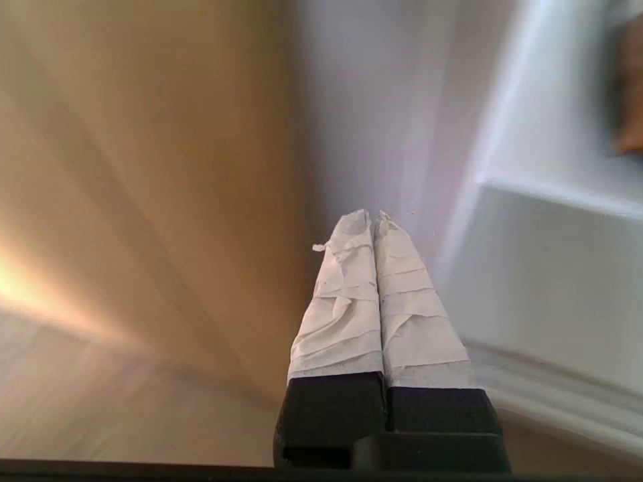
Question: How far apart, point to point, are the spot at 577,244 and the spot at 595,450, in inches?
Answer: 16.5 in

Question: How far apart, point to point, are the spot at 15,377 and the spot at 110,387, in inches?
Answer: 8.7 in

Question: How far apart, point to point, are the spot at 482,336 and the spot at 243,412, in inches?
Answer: 19.7 in

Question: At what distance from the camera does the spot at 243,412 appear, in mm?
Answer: 870 mm

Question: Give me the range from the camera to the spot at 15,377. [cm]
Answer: 94.1 cm

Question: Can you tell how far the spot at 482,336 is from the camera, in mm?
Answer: 856 mm

